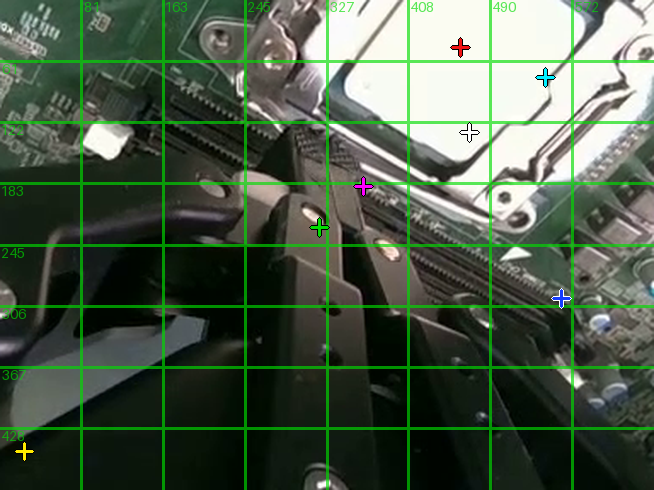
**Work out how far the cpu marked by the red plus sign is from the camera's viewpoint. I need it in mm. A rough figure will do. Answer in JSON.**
{"answer_mm": 151}

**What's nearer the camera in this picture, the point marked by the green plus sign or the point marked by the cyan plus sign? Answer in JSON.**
{"answer": "point marked by the green plus sign"}

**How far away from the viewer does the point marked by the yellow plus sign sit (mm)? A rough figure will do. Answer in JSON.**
{"answer_mm": 60}

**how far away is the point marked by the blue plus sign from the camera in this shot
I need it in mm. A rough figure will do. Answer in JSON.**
{"answer_mm": 208}

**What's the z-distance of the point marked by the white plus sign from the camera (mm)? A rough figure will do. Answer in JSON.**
{"answer_mm": 164}

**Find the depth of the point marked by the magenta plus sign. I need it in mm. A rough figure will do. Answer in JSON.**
{"answer_mm": 180}

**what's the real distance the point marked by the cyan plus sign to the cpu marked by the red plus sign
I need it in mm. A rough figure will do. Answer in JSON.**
{"answer_mm": 22}

